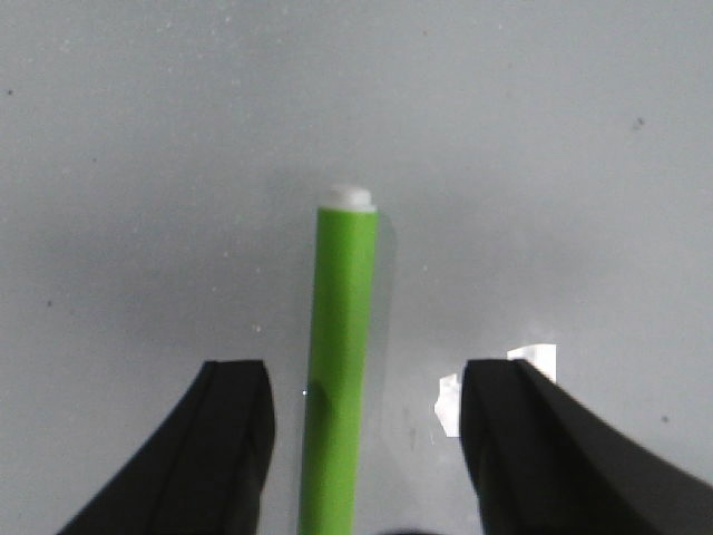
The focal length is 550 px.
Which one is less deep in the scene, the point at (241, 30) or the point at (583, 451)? point at (583, 451)
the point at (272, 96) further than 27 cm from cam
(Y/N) N
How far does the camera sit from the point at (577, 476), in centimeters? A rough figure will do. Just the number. 8
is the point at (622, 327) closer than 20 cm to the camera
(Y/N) Y
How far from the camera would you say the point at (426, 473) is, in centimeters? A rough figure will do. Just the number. 16
